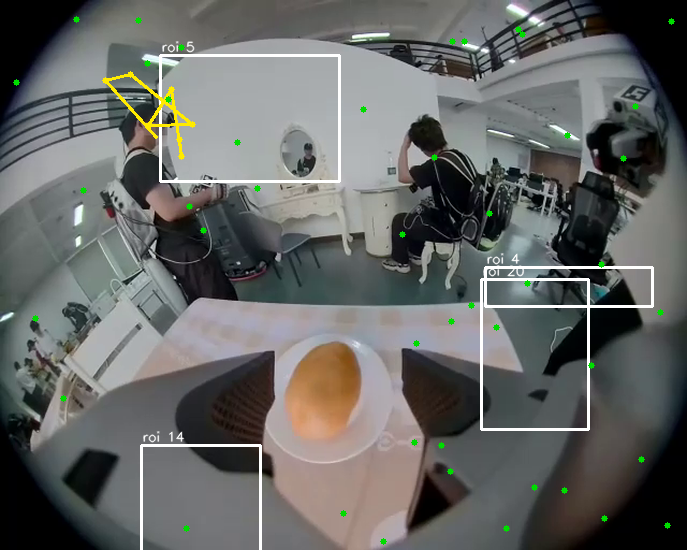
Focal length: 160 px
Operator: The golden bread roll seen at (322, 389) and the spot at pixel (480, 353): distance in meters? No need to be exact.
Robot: Around 0.20 m, point to point.
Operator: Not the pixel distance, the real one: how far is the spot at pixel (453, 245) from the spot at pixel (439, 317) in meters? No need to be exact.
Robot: About 1.02 m apart.
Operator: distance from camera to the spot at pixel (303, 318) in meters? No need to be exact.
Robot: The camera is 0.26 m from the spot at pixel (303, 318).
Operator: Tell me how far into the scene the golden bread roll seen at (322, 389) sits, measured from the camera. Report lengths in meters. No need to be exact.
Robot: 0.11 m or so.
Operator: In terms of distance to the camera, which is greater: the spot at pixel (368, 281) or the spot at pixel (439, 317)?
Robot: It would be the spot at pixel (368, 281).
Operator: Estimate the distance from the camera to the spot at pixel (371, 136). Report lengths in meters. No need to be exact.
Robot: Around 1.55 m.
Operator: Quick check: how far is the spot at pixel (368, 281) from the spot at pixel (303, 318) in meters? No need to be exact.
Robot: Around 1.28 m, point to point.
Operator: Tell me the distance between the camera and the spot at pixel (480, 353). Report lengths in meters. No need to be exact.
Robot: Estimated at 0.16 m.
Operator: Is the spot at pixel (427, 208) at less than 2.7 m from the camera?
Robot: yep
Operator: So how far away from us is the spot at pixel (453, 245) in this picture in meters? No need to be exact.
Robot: About 0.98 m from the camera.
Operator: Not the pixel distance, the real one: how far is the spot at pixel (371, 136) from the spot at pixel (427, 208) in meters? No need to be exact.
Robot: Estimated: 1.24 m.
